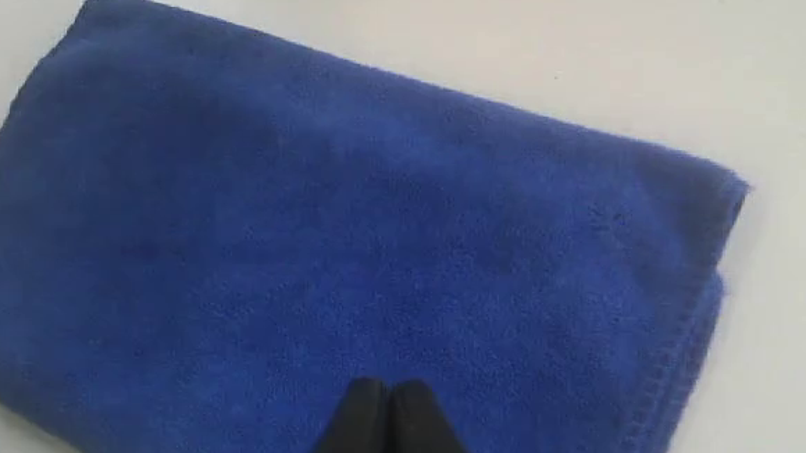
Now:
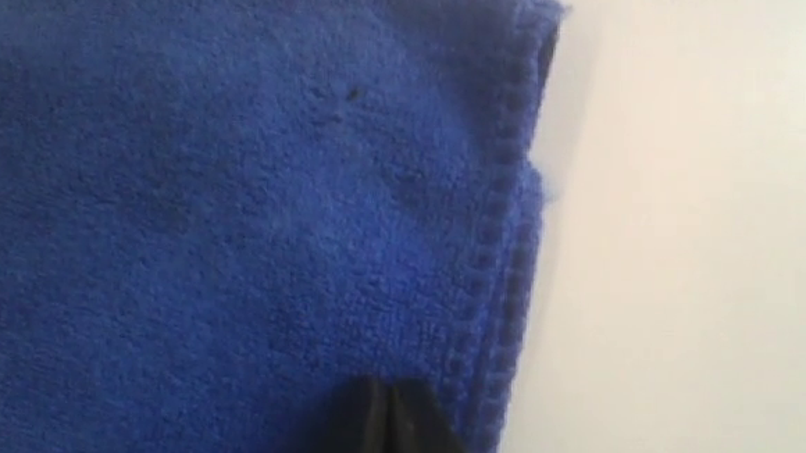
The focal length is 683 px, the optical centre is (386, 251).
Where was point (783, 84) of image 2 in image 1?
out of view
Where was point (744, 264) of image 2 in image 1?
out of view
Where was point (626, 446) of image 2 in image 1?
[772, 405]
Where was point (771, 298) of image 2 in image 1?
out of view
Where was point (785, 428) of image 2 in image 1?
out of view
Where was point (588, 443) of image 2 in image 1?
[749, 401]
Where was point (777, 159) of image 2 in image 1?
out of view
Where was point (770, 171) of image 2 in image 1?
out of view
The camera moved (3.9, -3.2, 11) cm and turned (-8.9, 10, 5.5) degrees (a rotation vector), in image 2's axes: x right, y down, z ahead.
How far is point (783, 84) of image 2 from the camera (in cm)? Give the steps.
Match in image 1: out of view, so can't triangulate
Estimated depth ~ 13.0 cm
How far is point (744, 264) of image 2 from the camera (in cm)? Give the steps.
Match in image 1: out of view, so can't triangulate
Estimated depth ~ 12.6 cm
